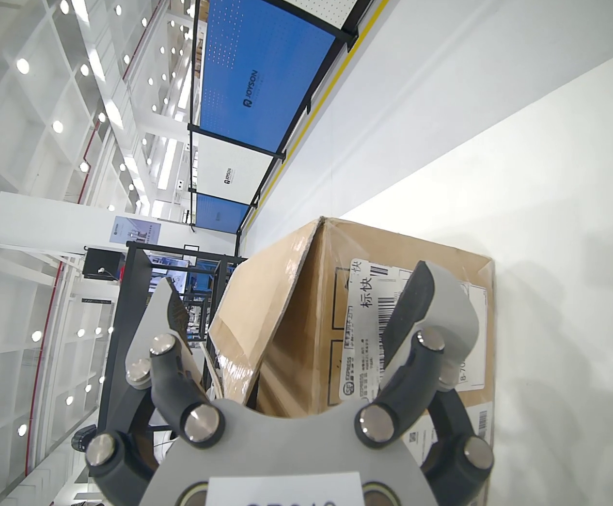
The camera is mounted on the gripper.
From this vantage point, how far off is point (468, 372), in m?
0.170 m
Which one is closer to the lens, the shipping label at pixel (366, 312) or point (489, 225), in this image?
The shipping label at pixel (366, 312)
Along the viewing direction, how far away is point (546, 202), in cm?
16.1 cm
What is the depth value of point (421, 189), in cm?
26.6 cm
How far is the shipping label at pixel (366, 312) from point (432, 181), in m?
0.185 m
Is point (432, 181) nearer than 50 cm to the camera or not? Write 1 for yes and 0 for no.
1
